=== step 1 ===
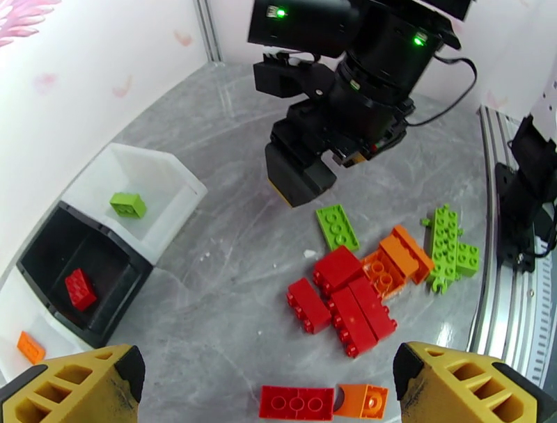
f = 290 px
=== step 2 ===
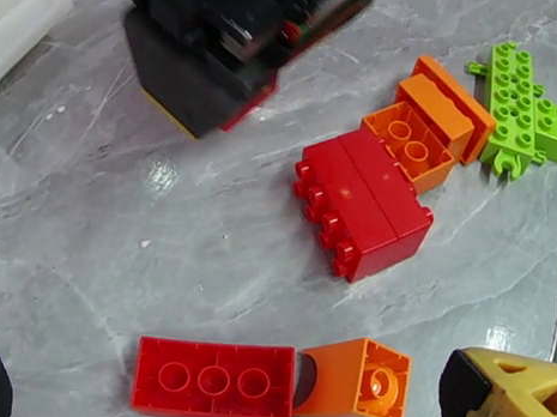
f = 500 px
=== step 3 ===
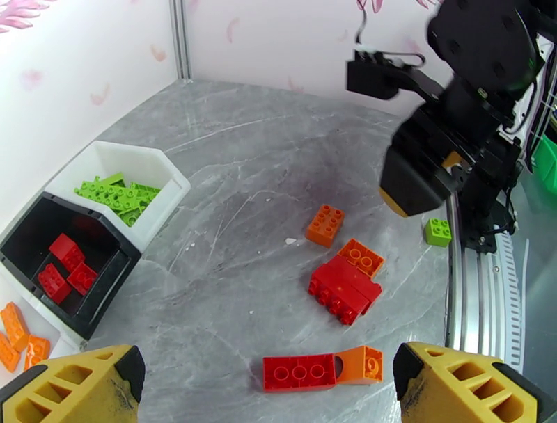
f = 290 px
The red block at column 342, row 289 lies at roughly 27.4 cm from the camera.
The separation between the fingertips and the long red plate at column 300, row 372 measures 16.9 cm.
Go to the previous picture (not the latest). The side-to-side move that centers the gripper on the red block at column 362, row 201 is 6.0 cm right.
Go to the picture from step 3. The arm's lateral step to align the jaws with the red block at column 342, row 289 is 7.0 cm right.
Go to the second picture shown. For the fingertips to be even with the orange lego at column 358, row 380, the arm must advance 4.9 cm.
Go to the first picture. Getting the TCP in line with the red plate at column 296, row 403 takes 2.1 cm right and 15.5 cm down.
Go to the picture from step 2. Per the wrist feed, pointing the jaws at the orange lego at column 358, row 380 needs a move down.
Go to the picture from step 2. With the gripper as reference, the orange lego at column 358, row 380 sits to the right.
